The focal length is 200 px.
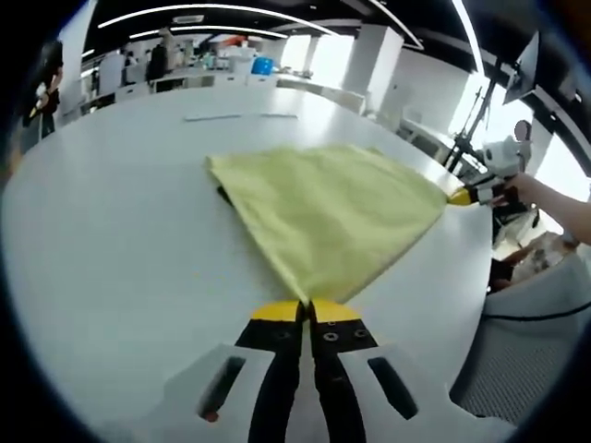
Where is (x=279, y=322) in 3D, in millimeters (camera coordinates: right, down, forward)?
(-12, 52, 87)

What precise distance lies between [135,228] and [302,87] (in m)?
3.18

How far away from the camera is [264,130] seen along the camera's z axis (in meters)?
0.35

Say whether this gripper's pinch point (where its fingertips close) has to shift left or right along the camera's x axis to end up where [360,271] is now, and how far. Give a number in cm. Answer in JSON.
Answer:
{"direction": "right", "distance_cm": 5.1}

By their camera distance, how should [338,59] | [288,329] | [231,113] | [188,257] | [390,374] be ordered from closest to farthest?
[390,374]
[288,329]
[188,257]
[231,113]
[338,59]

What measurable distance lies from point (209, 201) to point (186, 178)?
5.6 cm

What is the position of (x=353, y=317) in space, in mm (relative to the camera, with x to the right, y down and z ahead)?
(25, 51, 90)

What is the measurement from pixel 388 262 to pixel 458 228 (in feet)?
0.70

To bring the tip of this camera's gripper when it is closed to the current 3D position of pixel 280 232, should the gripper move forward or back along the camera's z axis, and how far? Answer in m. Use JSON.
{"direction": "forward", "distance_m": 0.047}

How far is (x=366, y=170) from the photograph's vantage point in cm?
30.0

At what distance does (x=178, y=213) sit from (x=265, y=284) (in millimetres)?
109

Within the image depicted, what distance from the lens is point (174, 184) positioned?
0.19 meters

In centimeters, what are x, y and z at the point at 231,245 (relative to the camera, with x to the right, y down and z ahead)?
(-6.1, 2.3, 15.6)

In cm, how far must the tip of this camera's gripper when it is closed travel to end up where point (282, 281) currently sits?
2.3

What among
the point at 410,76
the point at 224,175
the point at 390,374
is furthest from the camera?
the point at 410,76

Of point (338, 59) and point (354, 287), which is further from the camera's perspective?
point (338, 59)

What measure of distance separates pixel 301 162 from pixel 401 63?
5.03 meters

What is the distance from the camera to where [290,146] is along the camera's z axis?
1.037 feet

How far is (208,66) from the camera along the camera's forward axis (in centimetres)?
385.1

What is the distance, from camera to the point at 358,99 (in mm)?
2879

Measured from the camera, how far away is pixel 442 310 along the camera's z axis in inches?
5.66

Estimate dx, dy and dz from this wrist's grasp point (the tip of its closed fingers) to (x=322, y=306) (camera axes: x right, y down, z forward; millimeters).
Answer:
(13, 0, -21)

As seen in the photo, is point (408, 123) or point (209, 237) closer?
point (209, 237)

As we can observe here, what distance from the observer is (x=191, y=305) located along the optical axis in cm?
11.3

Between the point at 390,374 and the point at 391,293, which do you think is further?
the point at 391,293

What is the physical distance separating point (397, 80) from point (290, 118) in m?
4.66

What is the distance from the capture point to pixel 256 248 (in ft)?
0.53
